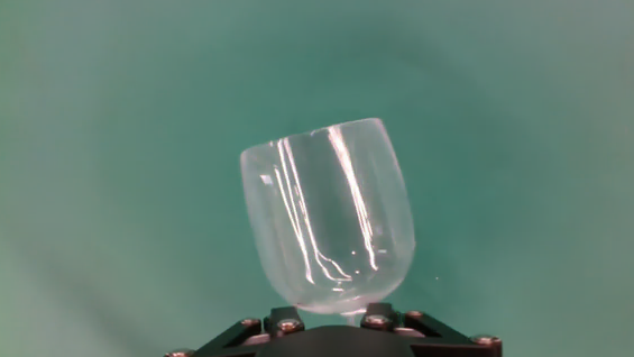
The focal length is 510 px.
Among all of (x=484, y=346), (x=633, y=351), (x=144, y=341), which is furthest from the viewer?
(x=144, y=341)

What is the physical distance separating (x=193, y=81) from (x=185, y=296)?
0.138 m

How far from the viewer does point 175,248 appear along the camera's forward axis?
0.330m

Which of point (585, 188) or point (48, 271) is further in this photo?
point (48, 271)

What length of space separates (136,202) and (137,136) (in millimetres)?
43

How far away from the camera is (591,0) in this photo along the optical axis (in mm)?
300

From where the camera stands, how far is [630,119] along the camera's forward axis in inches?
11.66

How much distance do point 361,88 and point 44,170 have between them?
215 mm

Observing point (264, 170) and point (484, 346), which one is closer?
point (484, 346)

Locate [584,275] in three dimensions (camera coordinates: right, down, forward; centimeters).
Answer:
(16.0, 5.8, 29.8)

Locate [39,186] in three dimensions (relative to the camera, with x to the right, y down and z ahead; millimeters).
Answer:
(-182, 6, 342)

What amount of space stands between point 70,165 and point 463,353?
0.970 feet

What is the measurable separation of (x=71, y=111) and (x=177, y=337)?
0.533ft

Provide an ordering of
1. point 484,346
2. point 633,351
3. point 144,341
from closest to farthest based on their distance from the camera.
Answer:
point 484,346
point 633,351
point 144,341

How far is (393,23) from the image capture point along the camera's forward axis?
1.035 feet

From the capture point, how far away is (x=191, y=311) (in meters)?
0.328

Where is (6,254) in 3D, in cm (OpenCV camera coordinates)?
(-20.5, 5.0, 34.4)

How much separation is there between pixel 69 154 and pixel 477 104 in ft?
0.867

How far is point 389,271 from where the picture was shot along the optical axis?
0.967ft

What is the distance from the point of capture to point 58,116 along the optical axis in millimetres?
342

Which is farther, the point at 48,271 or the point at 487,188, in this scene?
the point at 48,271

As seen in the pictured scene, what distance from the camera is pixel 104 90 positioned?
1.110 ft

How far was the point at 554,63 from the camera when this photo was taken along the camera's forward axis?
30.2 centimetres
